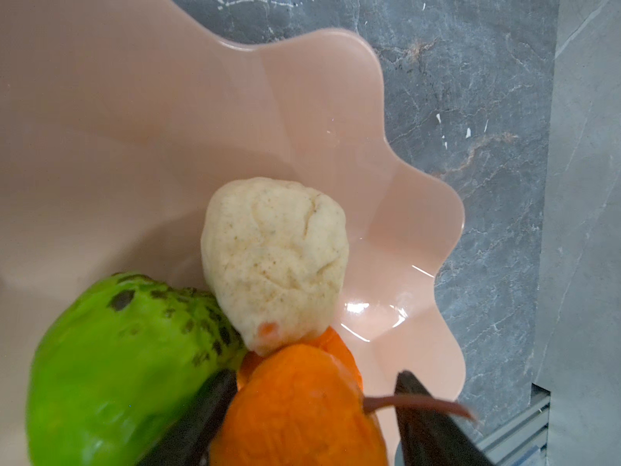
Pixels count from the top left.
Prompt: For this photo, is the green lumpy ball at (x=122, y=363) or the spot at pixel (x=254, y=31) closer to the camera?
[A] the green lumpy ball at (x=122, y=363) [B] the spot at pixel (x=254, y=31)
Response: [A]

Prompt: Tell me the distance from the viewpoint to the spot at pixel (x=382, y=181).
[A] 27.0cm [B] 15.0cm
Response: [B]

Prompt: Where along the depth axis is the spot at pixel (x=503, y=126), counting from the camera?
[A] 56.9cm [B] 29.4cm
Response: [B]

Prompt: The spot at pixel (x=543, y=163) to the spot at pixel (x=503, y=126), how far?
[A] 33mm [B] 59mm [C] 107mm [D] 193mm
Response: [C]

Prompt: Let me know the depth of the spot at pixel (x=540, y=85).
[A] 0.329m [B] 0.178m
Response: [A]

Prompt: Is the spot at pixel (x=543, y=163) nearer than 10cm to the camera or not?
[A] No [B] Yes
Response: [A]

